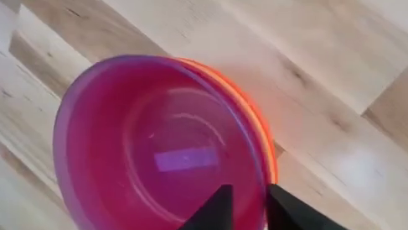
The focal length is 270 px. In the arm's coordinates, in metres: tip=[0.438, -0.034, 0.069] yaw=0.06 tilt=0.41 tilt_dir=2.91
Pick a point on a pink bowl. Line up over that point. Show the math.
Pink bowl: at (163, 157)
Where the gripper would land: (286, 151)
Offset right in the image ≈ -0.061 m
Offset up in the image ≈ 0.003 m
Image right, in the arm's axes = (cos(yaw), sin(yaw)) = (cos(0.06), sin(0.06)) = (0.998, 0.060)
Image up, in the arm's axes = (-sin(yaw), cos(yaw)) = (-0.060, 0.998)
Move = offset right * image right + offset up * image up = -0.061 * (0.998, 0.060) + 0.003 * (-0.060, 0.998) = (-0.061, -0.001) m
Target = tip + move = (0.438, -0.034) + (-0.061, -0.001) = (0.377, -0.035) m
Length of the move = sqrt((-0.061)^2 + (-0.001)^2) = 0.061 m
Lined up before the move (within 0.02 m)? 0.061 >= 0.02, so no
